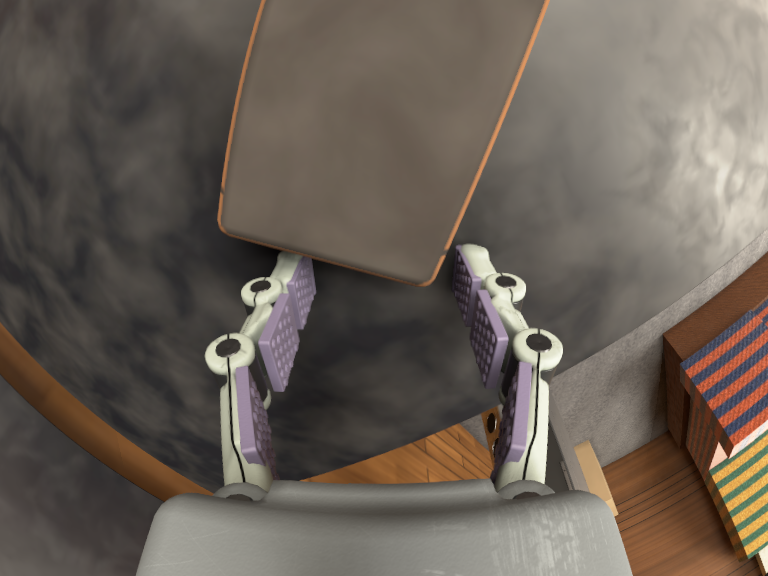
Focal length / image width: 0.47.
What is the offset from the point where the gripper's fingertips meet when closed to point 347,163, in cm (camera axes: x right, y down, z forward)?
(-1.0, -3.7, -4.0)

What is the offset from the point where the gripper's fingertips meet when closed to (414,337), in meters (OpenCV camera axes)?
(0.015, 0.024, 0.034)

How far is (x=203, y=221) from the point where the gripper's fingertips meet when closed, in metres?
0.08

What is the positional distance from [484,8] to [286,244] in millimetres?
95

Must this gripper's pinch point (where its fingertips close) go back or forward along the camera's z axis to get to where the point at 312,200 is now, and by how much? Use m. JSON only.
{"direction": "back", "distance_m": 0.034}

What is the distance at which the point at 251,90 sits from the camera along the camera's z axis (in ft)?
0.28

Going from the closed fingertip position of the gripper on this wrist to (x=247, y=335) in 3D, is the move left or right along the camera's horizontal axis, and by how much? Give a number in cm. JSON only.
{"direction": "left", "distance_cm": 4.1}

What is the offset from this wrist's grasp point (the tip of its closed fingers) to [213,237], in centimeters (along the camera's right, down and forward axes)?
(-7.5, -2.2, 0.4)

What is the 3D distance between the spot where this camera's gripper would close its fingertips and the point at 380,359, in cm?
5.6

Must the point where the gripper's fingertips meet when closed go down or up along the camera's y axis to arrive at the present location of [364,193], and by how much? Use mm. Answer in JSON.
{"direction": "up", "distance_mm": 29}

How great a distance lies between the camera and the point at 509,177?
13.1 cm

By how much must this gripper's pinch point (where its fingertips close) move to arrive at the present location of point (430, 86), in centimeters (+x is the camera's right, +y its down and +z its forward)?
(1.3, -5.6, -5.3)

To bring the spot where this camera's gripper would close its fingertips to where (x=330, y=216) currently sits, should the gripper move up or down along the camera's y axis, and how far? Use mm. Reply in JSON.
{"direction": "up", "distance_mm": 22}

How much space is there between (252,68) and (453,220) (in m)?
0.08

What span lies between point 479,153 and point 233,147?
0.243 feet

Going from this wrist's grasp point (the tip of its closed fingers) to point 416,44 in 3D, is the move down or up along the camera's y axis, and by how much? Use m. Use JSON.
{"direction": "up", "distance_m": 0.066}

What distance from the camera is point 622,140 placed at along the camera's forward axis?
0.12 meters

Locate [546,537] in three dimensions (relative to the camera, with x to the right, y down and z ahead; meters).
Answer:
(0.023, 0.035, 0.038)

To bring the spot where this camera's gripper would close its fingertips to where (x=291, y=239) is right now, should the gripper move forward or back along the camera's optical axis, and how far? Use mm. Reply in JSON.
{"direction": "back", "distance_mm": 27}

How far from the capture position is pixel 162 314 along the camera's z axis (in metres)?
0.17
